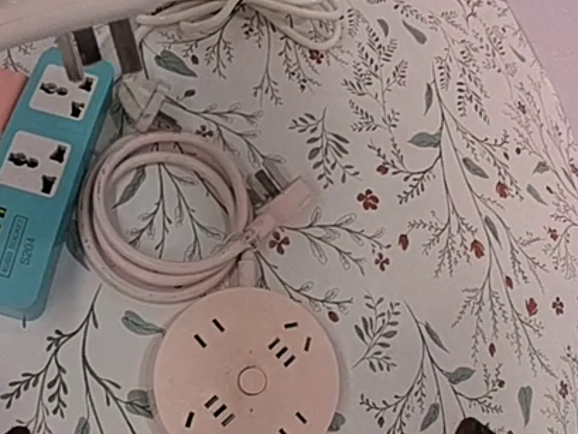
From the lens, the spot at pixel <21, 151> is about 9in away.
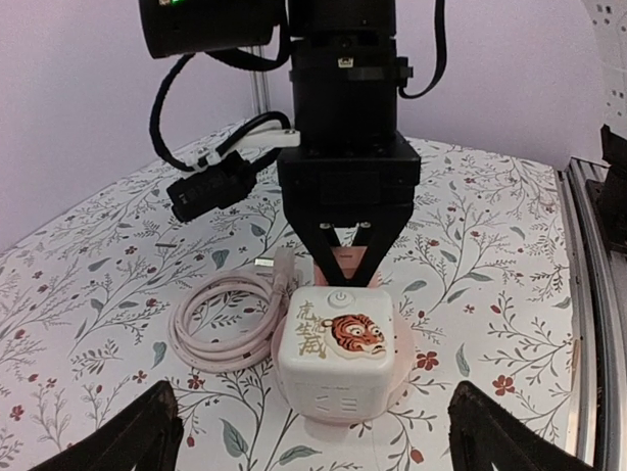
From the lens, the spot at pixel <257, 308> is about 12in away.
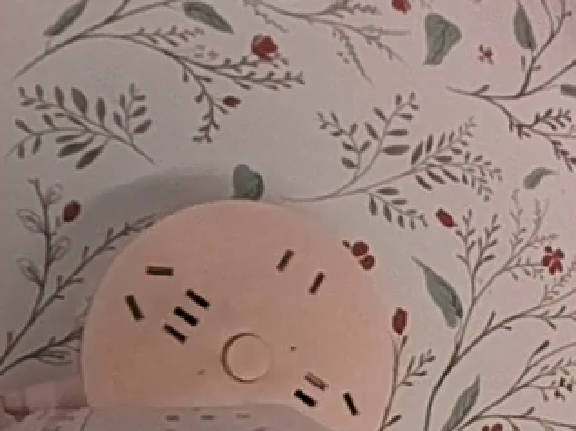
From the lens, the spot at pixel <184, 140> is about 9in away.
